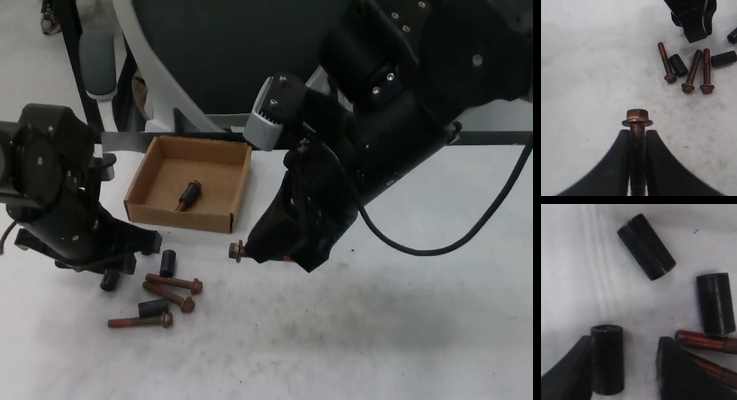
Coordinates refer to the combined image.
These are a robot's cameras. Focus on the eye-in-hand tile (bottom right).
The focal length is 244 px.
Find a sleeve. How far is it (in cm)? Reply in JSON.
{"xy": [607, 360], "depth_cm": 12.7}
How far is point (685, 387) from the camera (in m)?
0.078
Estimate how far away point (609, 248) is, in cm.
14.3
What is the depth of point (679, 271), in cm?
15.0
